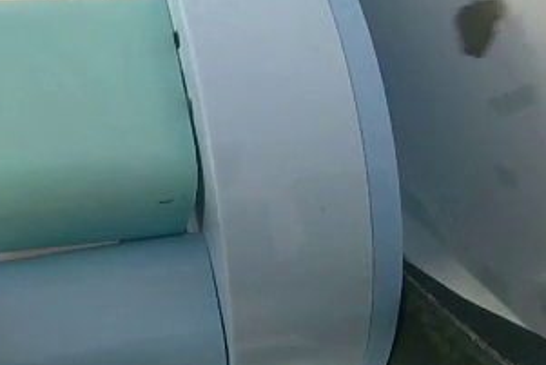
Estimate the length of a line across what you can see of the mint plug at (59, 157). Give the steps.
Physical span ≈ 4.2 cm
Endpoints: (51, 1), (64, 246)
Apparent span = sqrt((64 - 51)^2 + (246 - 1)^2) = 245 px
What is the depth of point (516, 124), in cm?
12.1
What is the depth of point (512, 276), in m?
0.14
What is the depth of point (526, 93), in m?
0.12
